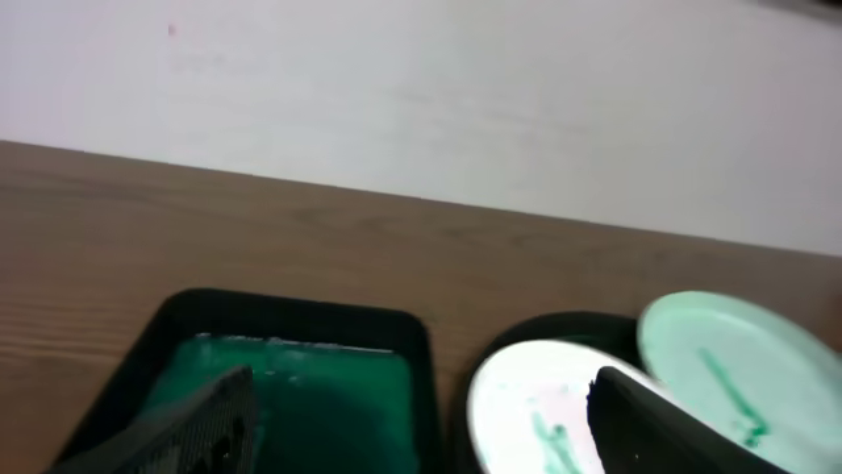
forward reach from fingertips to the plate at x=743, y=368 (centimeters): 23.0
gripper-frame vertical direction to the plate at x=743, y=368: down
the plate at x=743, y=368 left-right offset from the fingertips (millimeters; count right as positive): 299
